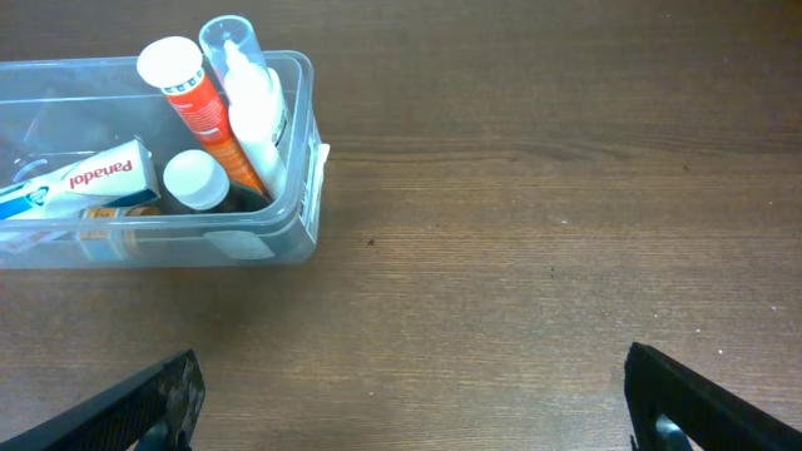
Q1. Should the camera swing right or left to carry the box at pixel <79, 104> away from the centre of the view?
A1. right

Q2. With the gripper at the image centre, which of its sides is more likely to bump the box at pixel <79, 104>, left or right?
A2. left

